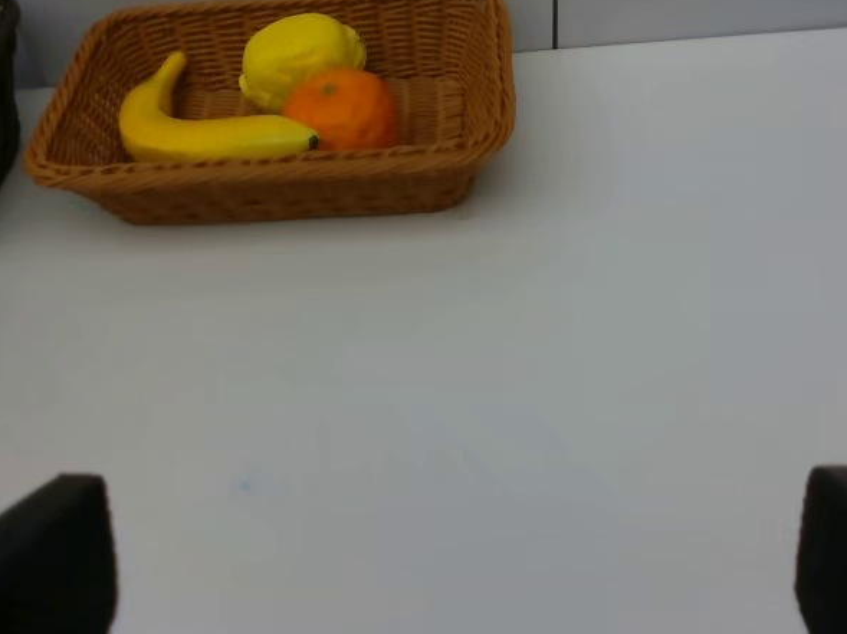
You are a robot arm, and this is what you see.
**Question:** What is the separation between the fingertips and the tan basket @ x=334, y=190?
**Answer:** 42.7 centimetres

